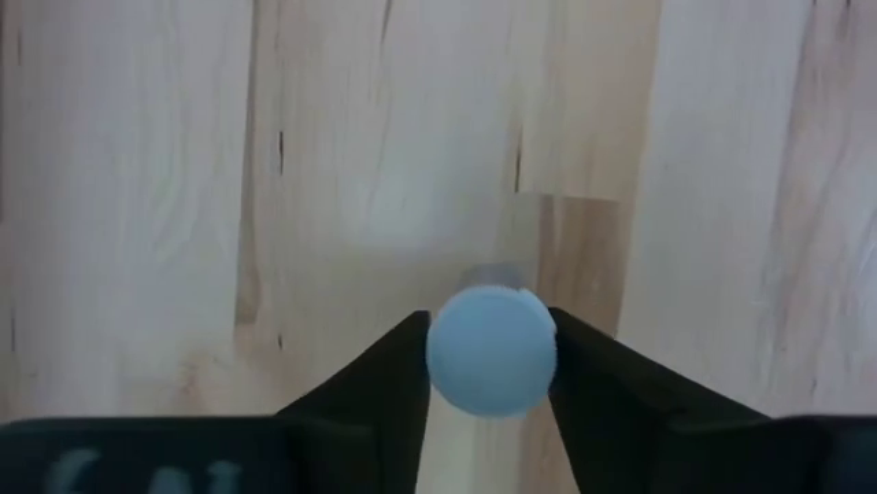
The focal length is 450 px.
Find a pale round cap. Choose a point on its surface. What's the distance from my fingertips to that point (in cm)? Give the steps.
Where the fingertips would meet: at (483, 329), depth ≈ 11.0 cm
Pale round cap: at (492, 347), depth ≈ 8.6 cm
Ahead = object depth - fingertip depth = 8.6 - 11.0 = -2.4 cm
Right of the fingertips ≈ 0.0 cm
Down from the fingertips ≈ 0.0 cm
Straight-line distance = √(ahead² + right² + down²) = √((-2.4)² + 0.0² + 0.0²) = 2.4 cm
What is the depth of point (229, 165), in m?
0.152
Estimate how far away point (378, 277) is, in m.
0.152
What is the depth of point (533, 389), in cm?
8.6
